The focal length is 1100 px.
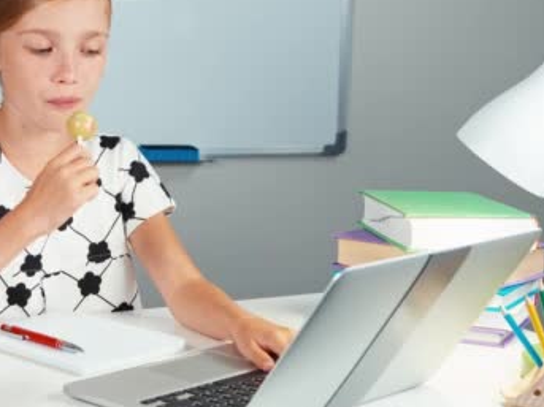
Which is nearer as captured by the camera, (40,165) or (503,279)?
(503,279)

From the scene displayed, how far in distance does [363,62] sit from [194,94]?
1.60 feet

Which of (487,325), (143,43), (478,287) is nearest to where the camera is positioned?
(478,287)

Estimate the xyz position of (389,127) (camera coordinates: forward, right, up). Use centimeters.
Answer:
(296, 31, 20)

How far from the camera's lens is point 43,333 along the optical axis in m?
1.14

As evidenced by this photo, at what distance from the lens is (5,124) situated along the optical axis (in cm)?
139

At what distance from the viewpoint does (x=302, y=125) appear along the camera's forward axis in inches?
112

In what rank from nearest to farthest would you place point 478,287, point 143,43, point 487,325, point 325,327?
point 325,327 → point 478,287 → point 487,325 → point 143,43

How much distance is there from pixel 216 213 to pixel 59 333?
5.31 feet

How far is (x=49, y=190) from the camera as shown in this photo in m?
1.14

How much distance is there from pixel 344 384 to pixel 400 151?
209cm

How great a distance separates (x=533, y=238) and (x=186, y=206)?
1.79 m

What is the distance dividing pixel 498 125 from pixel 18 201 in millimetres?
642

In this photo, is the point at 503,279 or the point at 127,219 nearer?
the point at 503,279

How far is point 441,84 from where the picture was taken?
9.88 feet

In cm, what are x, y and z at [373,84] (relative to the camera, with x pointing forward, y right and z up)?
(292, 27, 31)

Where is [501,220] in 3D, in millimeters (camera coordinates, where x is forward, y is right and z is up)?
(1292, 264, -20)

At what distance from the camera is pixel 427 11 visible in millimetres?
2966

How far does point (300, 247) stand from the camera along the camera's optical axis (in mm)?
2914

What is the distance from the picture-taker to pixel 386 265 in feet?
2.66

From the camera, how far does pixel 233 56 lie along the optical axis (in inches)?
108

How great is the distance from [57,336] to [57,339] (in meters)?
0.04

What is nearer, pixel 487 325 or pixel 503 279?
pixel 503 279
